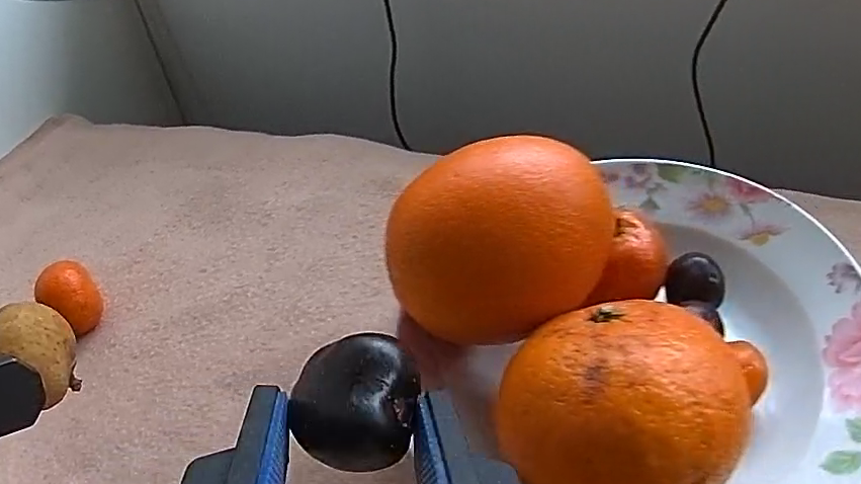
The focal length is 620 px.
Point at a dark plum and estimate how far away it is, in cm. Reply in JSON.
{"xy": [356, 387], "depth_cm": 11.4}
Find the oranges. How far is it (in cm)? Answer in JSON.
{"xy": [496, 239], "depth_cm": 17.3}
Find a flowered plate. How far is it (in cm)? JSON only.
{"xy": [836, 379], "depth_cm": 15.7}
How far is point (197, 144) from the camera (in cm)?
40.0
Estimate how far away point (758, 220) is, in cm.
20.9
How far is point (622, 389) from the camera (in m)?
0.133
